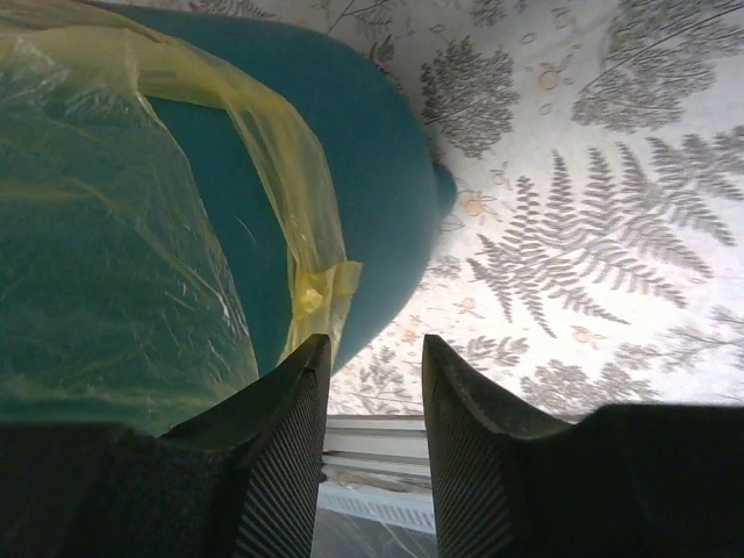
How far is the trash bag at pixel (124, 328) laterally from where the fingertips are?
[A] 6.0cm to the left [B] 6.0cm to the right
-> A
